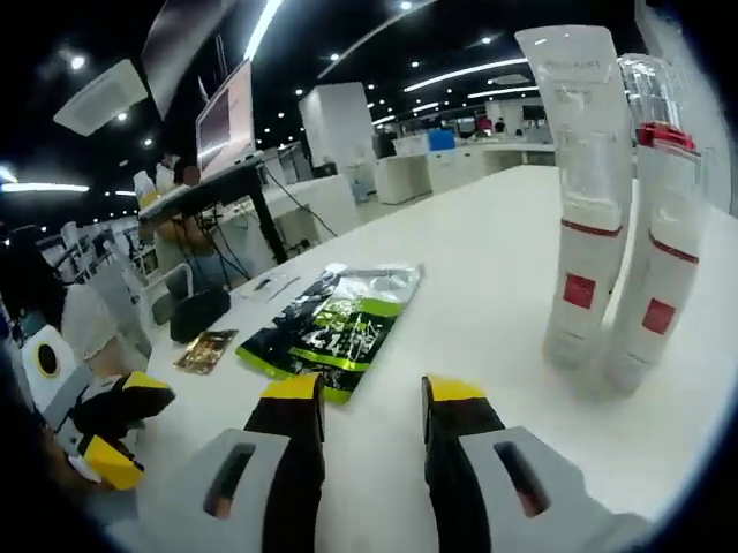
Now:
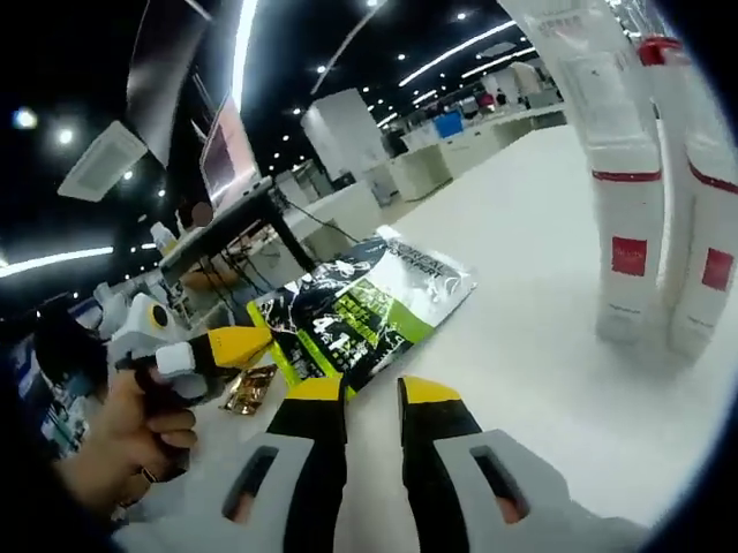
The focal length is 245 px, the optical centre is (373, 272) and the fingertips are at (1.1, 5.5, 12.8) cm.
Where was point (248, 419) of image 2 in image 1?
[202, 378]
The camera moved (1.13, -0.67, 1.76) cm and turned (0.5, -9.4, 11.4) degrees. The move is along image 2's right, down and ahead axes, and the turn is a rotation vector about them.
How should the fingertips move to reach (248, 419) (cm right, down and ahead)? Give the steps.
Match in image 1: (202, 378)
Lens distortion: too large to triangulate
Estimated depth ≈ 17.3 cm
Right of the camera ≈ -11.5 cm
Down from the camera ≈ 13.6 cm
From the fingertips = (right, down, depth) - fingertips = (-11.5, 13.6, 17.3) - (1.1, 5.5, 12.8) = (-12.6, 8.1, 4.5) cm
Would the fingertips close on that exact spot? no
